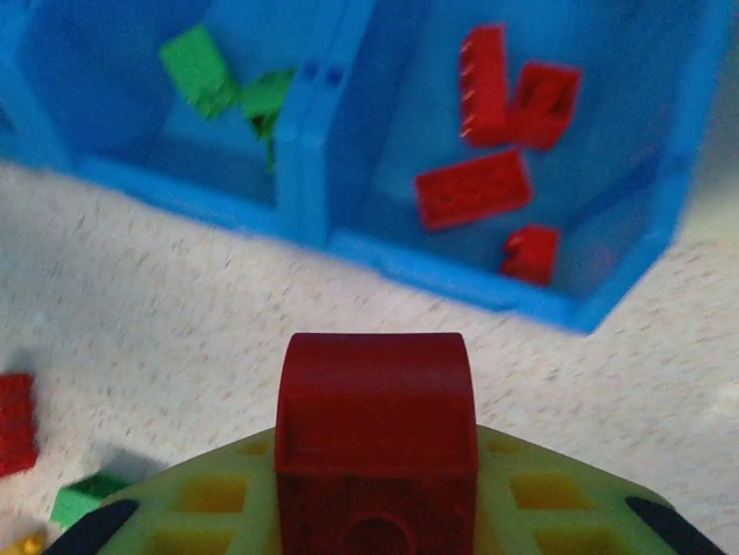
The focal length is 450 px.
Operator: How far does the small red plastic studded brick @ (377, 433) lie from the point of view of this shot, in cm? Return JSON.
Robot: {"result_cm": 7.2}
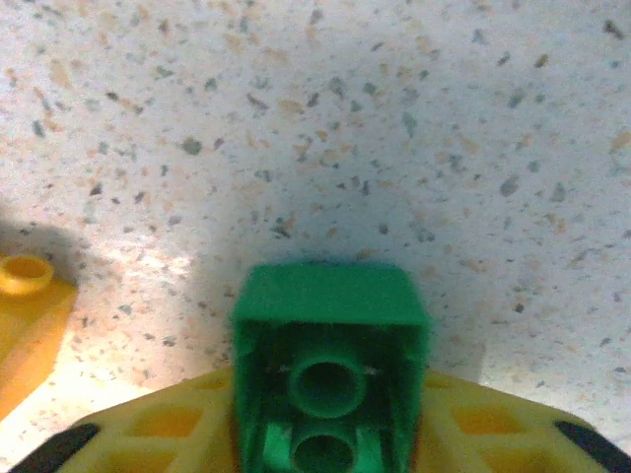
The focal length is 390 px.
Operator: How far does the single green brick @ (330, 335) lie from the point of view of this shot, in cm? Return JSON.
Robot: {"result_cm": 7.4}
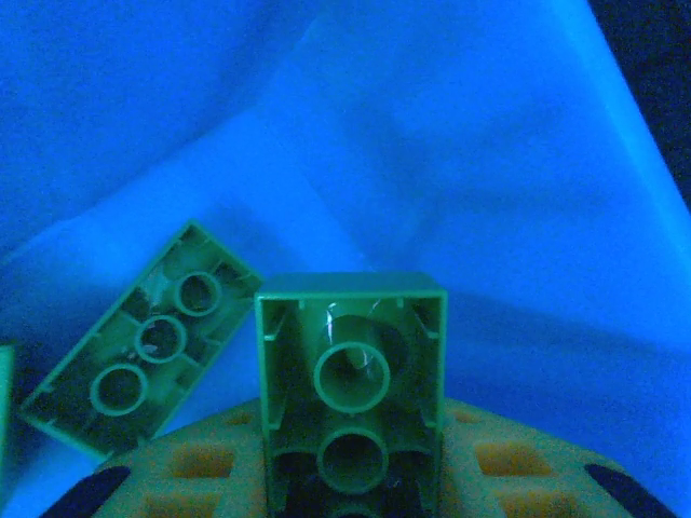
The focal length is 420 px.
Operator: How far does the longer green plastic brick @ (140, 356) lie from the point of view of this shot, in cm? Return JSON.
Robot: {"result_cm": 11.6}
